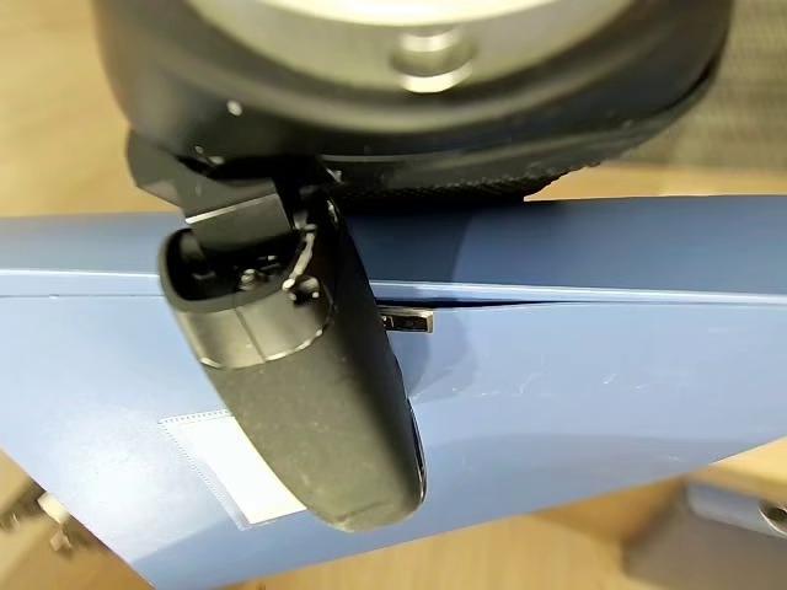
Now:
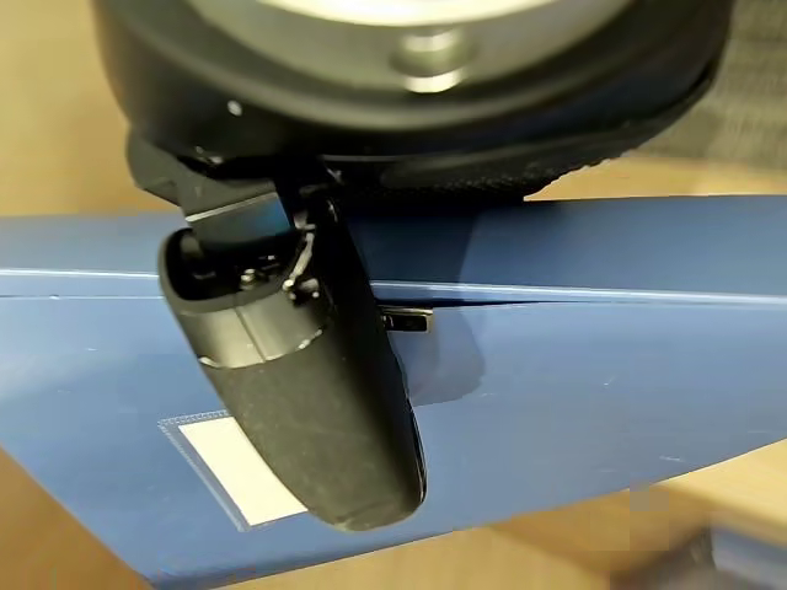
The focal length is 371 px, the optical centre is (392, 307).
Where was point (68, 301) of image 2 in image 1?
moved
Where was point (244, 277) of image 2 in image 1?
on the gripper
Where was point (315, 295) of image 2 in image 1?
on the gripper
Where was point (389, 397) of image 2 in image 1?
on the gripper
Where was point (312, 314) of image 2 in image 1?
on the gripper
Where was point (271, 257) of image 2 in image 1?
on the gripper
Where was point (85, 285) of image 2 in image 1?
moved
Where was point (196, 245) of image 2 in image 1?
on the gripper
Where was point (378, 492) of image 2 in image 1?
on the gripper
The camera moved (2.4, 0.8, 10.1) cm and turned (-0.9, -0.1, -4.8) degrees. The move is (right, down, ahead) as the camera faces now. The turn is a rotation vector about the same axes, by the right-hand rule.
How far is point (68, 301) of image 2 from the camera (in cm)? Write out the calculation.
Same point in image 1: it moved, so can't triangulate
Depth by eye ≈ 9.2 cm
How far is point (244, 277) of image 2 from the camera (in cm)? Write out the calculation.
Same point in image 1: it moves with the camera, so can't triangulate
Depth by eye ≈ 5.9 cm
